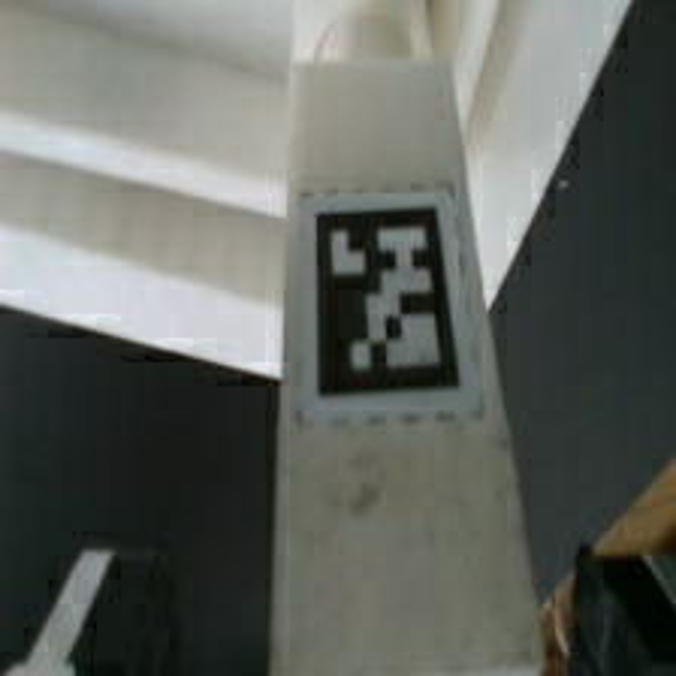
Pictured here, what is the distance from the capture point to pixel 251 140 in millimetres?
131

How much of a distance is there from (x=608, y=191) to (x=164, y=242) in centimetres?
14.7

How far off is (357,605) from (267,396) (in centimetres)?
16.1

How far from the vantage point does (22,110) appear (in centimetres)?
11.6

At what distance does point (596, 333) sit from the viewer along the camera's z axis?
0.20 meters

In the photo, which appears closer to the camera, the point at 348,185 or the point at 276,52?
the point at 348,185

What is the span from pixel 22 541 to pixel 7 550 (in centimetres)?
1.4

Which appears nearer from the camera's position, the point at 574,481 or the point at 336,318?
the point at 336,318

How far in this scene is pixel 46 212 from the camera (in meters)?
0.13

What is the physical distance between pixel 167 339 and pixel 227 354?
0.02m

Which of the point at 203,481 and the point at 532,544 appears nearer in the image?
the point at 203,481

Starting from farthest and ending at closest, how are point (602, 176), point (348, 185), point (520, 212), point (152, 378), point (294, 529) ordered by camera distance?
point (152, 378) → point (602, 176) → point (520, 212) → point (348, 185) → point (294, 529)

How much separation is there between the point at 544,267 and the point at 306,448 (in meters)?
0.14

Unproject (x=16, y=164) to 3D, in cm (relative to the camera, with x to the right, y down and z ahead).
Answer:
(-9.2, -2.7, 13.4)

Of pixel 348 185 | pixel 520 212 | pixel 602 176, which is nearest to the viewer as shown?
pixel 348 185

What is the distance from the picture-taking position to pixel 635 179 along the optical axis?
0.537 feet

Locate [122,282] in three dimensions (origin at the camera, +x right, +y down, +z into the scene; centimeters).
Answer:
(-6.5, -0.8, 14.0)

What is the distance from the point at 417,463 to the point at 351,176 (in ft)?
0.11

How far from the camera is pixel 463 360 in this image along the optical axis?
71 mm

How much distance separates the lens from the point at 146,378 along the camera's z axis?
0.21 metres

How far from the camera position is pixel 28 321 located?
0.621 ft

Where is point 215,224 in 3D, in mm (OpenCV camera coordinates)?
(-39, -19, 148)

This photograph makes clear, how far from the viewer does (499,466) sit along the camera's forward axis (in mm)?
65
